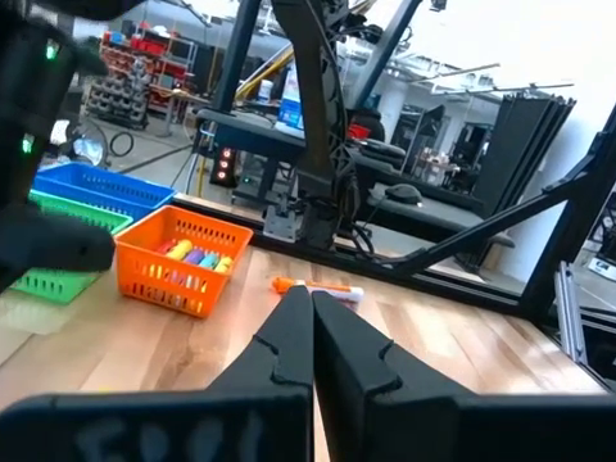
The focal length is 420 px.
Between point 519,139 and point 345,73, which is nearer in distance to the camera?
point 345,73

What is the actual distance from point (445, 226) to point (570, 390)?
52.2 centimetres

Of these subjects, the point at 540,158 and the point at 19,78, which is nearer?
the point at 19,78

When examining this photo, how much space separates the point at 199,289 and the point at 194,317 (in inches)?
1.36

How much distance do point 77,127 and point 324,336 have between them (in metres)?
3.470

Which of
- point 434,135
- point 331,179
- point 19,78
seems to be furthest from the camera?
point 434,135

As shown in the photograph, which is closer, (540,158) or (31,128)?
(31,128)

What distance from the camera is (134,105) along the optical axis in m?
4.448

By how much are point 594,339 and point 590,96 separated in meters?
3.664

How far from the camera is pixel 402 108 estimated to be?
13.524ft

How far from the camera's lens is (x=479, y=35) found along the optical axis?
12.780 ft

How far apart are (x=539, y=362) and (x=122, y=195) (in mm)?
583

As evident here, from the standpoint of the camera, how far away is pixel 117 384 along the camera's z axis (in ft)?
0.906

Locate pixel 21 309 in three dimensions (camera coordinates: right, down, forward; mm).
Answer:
(-231, 64, 315)

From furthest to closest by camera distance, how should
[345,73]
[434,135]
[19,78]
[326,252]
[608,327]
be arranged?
[434,135] > [345,73] > [608,327] > [326,252] > [19,78]

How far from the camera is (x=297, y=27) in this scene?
0.453 meters

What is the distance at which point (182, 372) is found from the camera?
309 mm

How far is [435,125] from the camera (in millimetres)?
4077

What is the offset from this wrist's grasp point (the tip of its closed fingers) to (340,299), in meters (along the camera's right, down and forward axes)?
(0.038, 0.065, 0.408)

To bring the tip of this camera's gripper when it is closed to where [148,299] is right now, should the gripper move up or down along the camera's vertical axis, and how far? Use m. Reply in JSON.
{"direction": "down", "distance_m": 0.044}

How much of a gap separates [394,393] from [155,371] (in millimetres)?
285

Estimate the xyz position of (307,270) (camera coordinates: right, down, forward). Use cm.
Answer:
(-0.2, 5.6, 59.4)

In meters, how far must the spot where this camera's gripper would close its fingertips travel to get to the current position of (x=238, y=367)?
0.047

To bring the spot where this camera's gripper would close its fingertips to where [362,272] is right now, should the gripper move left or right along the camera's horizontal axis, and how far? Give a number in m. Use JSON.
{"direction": "right", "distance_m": 0.079}

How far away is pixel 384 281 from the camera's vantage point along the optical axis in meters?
0.644

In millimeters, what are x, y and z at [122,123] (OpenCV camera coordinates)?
(-2061, -1189, 4468)

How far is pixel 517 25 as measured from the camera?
3.791m
